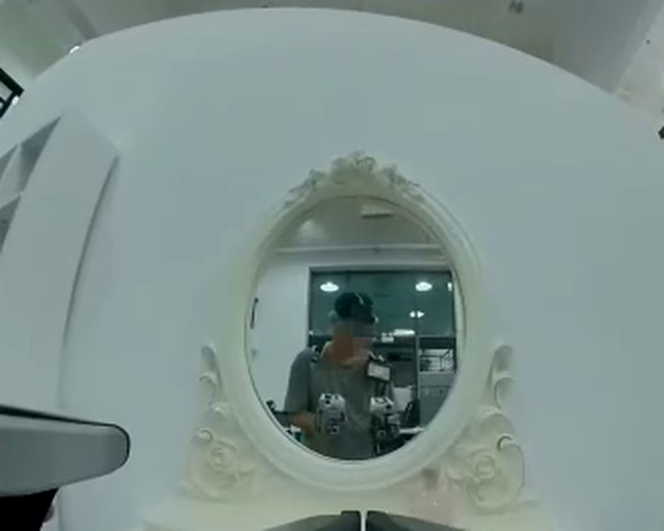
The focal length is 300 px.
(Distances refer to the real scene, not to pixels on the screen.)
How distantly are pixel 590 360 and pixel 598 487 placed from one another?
25.9cm

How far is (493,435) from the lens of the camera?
42.8 cm

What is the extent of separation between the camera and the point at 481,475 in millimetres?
394

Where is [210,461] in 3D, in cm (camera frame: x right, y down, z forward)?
(-24.9, 36.3, 49.1)

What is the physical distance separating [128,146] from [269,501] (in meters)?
1.20

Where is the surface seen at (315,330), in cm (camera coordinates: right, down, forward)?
(-3.4, 13.0, 61.4)

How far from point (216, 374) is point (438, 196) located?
597 mm

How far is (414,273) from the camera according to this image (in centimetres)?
63.0

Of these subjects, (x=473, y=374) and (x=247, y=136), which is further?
(x=247, y=136)

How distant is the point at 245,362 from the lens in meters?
0.59

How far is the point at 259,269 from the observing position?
681mm

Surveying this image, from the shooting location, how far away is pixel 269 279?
67.8 centimetres

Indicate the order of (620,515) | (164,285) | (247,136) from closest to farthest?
1. (620,515)
2. (164,285)
3. (247,136)

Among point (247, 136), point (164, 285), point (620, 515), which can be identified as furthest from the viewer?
point (247, 136)

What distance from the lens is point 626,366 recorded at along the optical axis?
1.467 ft

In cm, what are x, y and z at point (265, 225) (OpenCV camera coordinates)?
(-14.6, -9.1, 69.5)

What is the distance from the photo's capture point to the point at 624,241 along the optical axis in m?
0.58

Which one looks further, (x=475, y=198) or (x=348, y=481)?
(x=475, y=198)

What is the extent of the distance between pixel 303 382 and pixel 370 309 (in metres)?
0.20

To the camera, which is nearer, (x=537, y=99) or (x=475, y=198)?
(x=475, y=198)

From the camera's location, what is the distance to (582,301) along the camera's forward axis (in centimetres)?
52.2

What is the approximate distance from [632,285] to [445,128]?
590 millimetres

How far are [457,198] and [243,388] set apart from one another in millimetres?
600
